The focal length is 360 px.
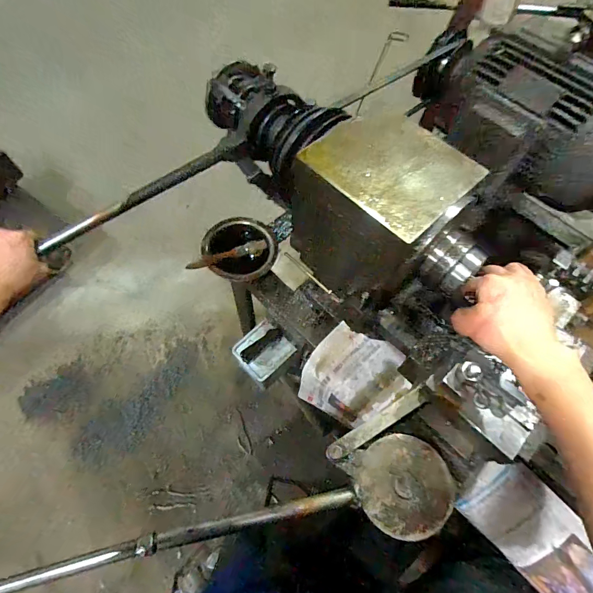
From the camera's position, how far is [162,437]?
4.097 ft

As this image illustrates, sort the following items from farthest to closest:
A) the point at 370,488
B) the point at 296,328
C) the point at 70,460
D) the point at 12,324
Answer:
the point at 12,324 > the point at 70,460 > the point at 296,328 > the point at 370,488

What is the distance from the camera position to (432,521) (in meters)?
0.37

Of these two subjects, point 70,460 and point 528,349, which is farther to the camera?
point 70,460

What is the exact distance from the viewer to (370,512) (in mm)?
378

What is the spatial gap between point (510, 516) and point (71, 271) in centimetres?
168.5

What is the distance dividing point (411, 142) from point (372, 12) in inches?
60.94

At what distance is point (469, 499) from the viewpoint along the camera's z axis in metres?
0.53

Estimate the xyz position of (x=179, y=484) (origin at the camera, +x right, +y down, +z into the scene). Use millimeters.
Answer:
(-377, 606, 1165)

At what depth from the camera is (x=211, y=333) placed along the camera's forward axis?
56.08 inches

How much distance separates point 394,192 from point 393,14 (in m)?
1.65

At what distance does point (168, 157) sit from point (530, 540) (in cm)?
116.2

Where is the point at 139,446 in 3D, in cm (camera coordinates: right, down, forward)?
(-54.7, 52.0, 125.3)

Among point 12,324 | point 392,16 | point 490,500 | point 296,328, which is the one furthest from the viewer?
point 392,16

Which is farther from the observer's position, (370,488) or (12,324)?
(12,324)

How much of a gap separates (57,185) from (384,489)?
1.15 meters

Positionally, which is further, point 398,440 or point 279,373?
point 279,373

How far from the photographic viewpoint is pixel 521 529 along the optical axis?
0.51m

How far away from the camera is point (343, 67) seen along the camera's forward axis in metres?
1.73

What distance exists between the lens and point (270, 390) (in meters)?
1.31

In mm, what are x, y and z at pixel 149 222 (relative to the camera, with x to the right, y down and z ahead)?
(-651, -328, 1591)

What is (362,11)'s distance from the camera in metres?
1.57

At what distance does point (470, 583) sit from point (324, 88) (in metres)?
1.93
